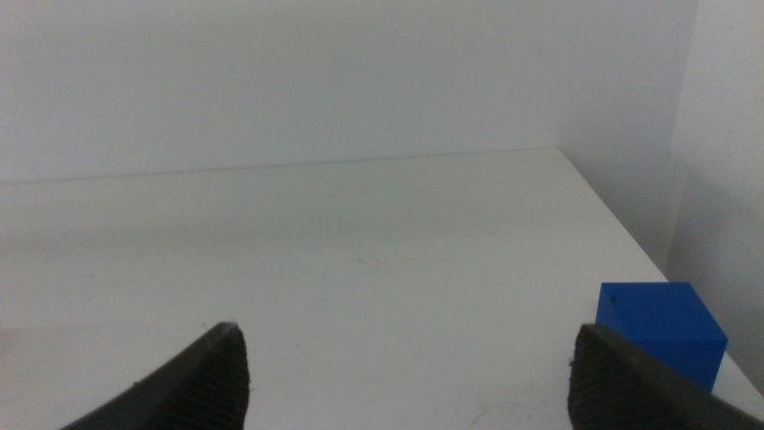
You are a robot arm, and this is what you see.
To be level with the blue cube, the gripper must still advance 143 mm.
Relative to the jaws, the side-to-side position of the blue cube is 139 mm right.
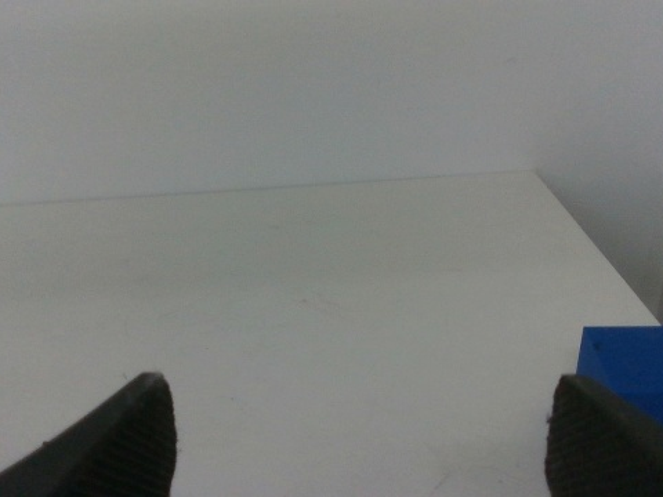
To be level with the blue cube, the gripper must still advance 144 mm.
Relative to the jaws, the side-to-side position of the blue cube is 138 mm right.
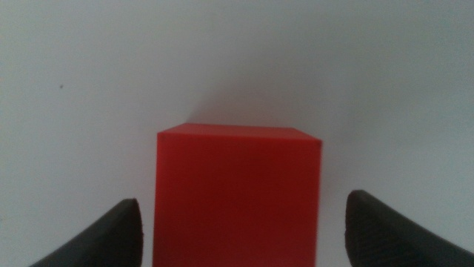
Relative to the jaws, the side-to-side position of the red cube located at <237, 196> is 5 mm left.
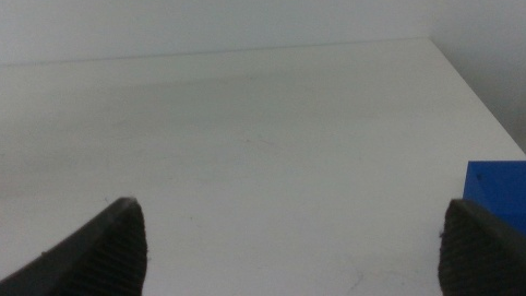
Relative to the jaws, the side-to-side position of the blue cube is 138 mm right.
